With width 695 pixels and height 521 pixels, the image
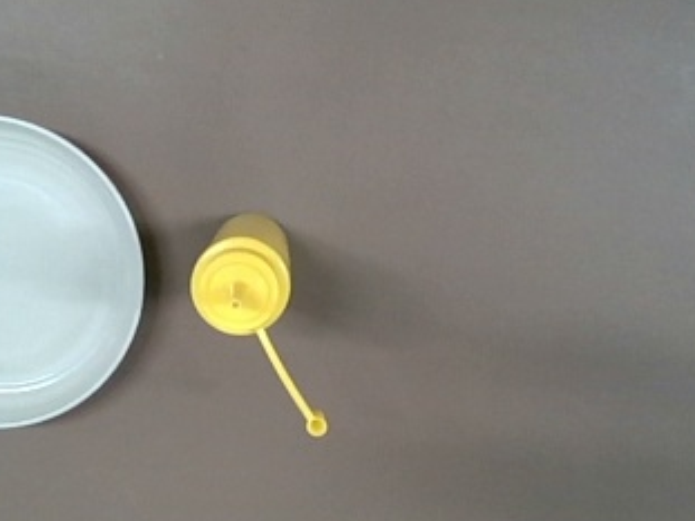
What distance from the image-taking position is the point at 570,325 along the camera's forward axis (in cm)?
56.8

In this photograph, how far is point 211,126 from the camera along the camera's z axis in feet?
1.755

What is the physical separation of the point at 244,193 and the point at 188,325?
93 mm

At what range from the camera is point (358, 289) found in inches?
21.91

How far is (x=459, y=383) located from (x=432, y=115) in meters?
0.173

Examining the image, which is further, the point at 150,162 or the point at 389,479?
the point at 389,479

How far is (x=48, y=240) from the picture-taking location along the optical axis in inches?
20.99

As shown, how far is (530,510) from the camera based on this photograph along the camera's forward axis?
58.7 cm

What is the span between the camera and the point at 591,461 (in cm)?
58.4

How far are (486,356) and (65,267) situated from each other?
0.275 metres

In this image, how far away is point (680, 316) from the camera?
1.877ft

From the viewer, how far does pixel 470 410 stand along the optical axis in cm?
57.4

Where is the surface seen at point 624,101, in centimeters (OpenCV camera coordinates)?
(16.9, -9.8, 54.8)

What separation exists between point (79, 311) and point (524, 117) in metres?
0.305

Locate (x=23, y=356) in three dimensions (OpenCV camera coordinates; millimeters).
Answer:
(-210, 62, 543)

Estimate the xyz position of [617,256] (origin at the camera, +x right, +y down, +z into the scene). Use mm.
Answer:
(169, -3, 563)

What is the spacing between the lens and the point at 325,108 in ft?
1.763

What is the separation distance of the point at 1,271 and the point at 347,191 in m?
0.227

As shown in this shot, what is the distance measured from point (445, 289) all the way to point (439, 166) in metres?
0.078

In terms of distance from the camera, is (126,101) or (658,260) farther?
(658,260)
